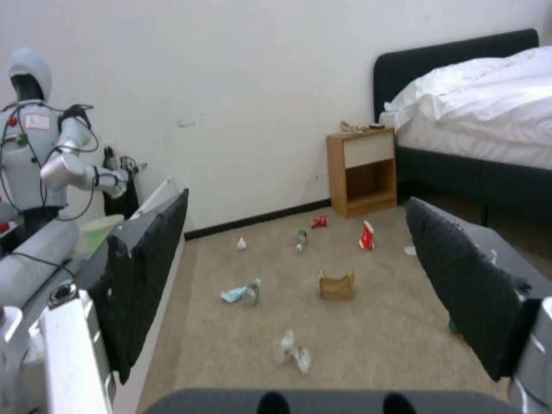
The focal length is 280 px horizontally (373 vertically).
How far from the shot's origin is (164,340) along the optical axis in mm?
1212

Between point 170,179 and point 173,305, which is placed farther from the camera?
point 170,179

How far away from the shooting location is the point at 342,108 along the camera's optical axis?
7.326 ft

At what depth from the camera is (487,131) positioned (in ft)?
4.184

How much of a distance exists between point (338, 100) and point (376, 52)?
40.9 centimetres

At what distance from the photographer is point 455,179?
60.42 inches

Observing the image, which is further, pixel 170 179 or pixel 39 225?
pixel 170 179

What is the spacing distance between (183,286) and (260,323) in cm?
59.6

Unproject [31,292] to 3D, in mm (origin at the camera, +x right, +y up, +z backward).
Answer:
(-896, -249, -1014)

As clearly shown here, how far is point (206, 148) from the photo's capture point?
212.0 centimetres

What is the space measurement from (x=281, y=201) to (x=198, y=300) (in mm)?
1017

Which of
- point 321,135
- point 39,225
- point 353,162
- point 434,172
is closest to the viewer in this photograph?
point 39,225

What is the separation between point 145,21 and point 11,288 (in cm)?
149.0

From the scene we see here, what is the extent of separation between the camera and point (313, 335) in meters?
1.097

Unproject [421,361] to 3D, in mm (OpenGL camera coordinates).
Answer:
(484, -395, -913)

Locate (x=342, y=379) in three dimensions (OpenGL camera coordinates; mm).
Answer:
(219, -432, -906)

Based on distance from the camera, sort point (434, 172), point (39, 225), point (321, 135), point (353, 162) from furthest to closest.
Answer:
point (321, 135), point (353, 162), point (434, 172), point (39, 225)

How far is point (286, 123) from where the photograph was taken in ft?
7.156

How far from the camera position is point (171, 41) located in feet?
6.395

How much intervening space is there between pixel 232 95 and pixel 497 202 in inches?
66.39

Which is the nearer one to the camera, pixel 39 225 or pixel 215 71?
pixel 39 225

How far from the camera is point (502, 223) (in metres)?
1.438

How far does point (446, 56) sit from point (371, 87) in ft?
2.159
